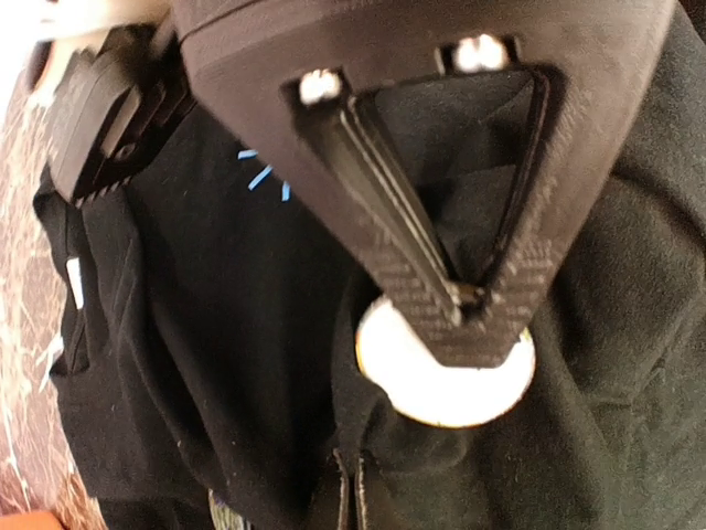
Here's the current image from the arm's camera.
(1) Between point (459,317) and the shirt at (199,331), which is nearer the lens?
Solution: Point (459,317)
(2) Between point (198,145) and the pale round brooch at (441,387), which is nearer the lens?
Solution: The pale round brooch at (441,387)
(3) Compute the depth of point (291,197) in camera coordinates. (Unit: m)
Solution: 0.178 m
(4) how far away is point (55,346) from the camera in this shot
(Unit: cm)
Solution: 22.5 cm
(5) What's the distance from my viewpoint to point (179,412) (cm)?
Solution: 17.3 cm
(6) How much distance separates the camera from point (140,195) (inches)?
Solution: 7.9 in
